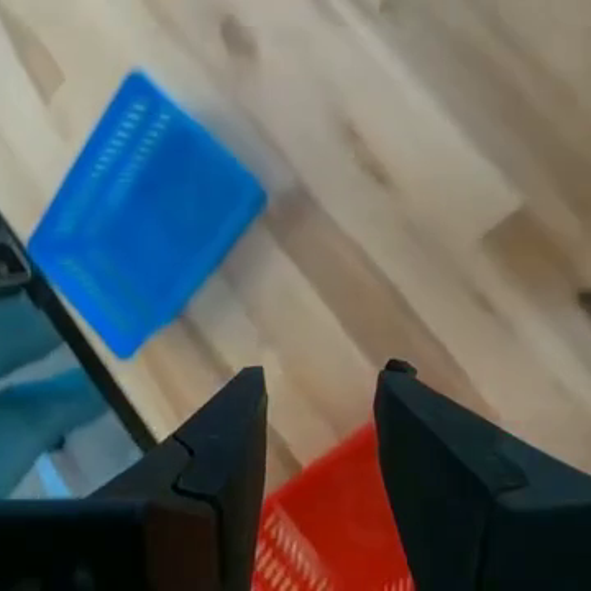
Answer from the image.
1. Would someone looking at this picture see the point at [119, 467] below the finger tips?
Yes.
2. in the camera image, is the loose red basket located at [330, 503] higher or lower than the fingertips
In the camera image, the loose red basket located at [330, 503] appears lower than the fingertips.
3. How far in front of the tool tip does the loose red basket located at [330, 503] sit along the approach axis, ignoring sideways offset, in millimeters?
Still 202 mm.
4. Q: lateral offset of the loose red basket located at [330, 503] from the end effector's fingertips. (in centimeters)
My estimate is 3.0 cm right.
